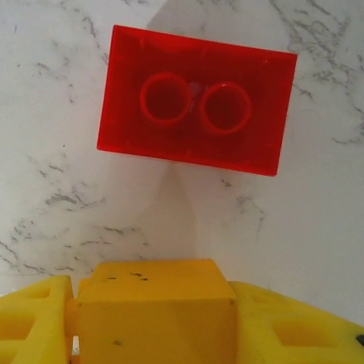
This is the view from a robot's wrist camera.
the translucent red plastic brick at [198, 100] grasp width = 3.1 centimetres
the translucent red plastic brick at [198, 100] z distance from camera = 8.5 centimetres
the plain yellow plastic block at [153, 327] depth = 8.0 centimetres
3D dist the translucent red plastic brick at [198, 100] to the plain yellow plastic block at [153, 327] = 5.9 centimetres
